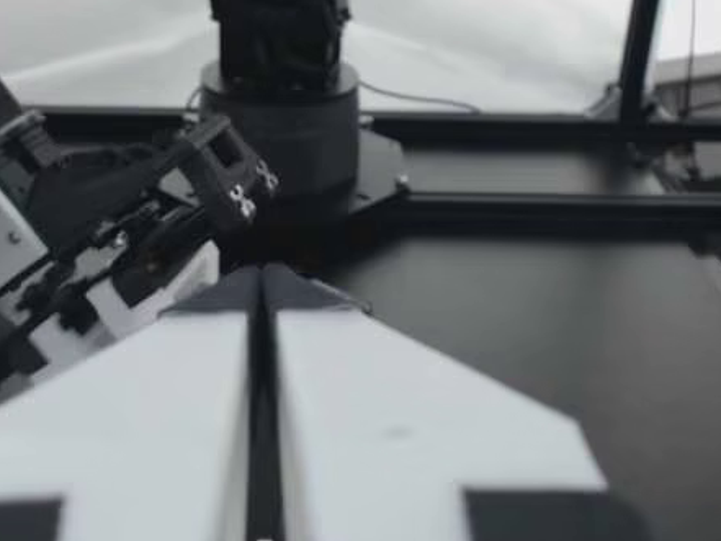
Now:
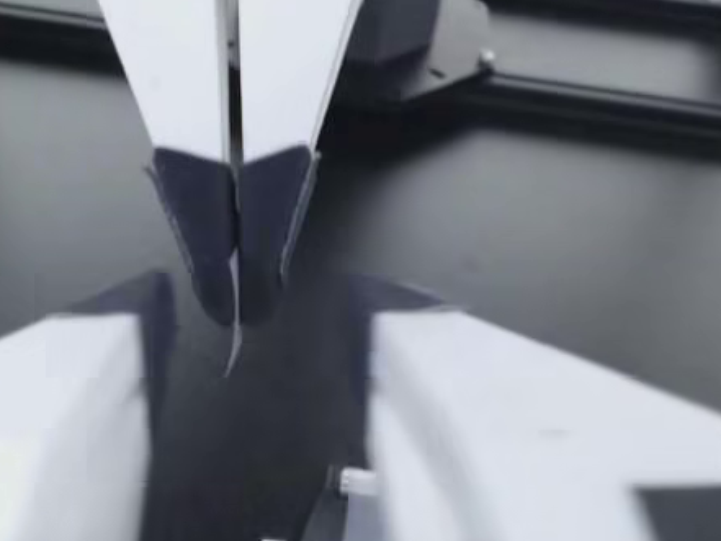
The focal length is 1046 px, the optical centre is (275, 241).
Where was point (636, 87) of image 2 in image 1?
[530, 190]
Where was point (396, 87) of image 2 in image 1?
[332, 209]
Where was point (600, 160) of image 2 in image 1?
[505, 248]
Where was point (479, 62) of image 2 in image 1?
[397, 185]
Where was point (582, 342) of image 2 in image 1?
[499, 379]
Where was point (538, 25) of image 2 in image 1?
[447, 154]
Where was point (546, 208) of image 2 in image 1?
[463, 287]
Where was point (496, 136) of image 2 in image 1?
[418, 240]
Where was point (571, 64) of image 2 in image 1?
[476, 180]
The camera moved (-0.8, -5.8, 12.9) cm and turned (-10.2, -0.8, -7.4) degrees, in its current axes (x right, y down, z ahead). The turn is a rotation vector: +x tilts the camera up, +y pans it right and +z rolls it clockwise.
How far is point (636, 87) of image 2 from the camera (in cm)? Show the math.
Same point in image 1: (530, 190)
Lens distortion: small
Without the rotation = (530, 190) rotated by (10.2, 0.8, 7.4) degrees = (568, 35)
Shift in x = 568 - 636 = -68 px
Pixels from centre = 568 - 275 = 293 px
Depth = (focal length * move right - pixels from centre * move ahead) / shift = (1046 * (-0.8) - 293 * 12.9) / (-68) = (-836.8 - 3779.7) / (-68) = -4616.5 / (-68) = 67.9 cm
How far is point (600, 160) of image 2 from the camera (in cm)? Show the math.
Same point in image 1: (505, 248)
Lens distortion: small
Without the rotation = (505, 248) rotated by (10.2, 0.8, 7.4) degrees = (533, 92)
Shift in y = 92 - 160 = -68 px
Pixels from centre = 92 - 241 = -149 px
Depth = (focal length * move down - pixels from centre * move ahead) / shift = (1046 * (-5.8) - (-149) * 12.9) / (-68) = (-6066.8 - (-1922.1)) / (-68) = -4144.7 / (-68) = 61.0 cm
